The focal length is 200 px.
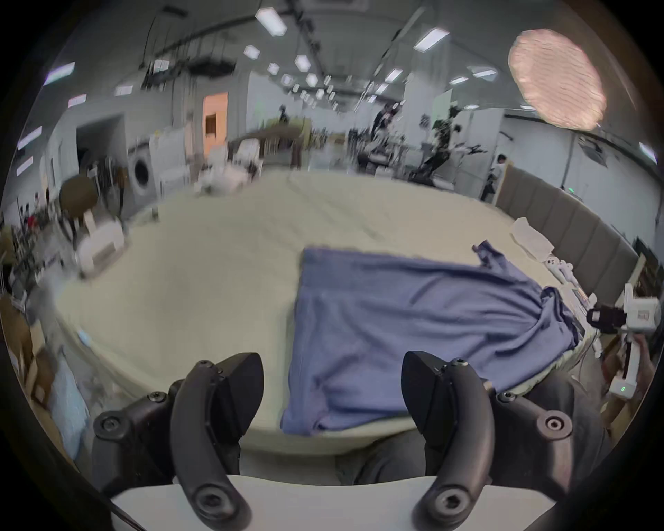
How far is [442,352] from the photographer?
22.0cm

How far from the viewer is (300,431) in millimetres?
143

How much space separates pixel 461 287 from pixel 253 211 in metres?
0.54

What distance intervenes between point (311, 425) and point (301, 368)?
0.07m

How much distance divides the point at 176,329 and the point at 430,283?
1.361 ft

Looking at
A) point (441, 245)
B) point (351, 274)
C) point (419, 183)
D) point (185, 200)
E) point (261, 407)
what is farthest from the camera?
point (419, 183)

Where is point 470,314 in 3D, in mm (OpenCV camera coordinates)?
(234, 83, 271)

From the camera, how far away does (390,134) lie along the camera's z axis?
3.40 meters

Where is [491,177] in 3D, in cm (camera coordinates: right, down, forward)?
(278.2, -155.3, 244.8)

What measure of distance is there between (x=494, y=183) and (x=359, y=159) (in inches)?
108.92

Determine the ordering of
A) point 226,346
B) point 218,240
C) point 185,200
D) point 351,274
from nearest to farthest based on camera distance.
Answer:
point 226,346
point 351,274
point 218,240
point 185,200

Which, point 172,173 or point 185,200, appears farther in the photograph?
point 172,173

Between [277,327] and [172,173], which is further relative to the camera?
[172,173]

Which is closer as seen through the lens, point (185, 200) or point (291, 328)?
point (291, 328)

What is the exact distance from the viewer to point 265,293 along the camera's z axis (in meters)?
0.28

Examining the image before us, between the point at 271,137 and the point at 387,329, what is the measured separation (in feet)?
6.23

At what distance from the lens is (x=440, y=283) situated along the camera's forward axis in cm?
33.2

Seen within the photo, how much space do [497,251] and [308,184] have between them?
2.376ft

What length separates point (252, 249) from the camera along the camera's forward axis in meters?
0.36

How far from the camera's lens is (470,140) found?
7.890 feet

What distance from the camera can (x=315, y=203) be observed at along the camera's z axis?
581 mm

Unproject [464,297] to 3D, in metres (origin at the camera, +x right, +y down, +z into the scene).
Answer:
(0.247, 0.059, 0.309)

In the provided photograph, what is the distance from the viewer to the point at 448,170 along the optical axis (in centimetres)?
327.8
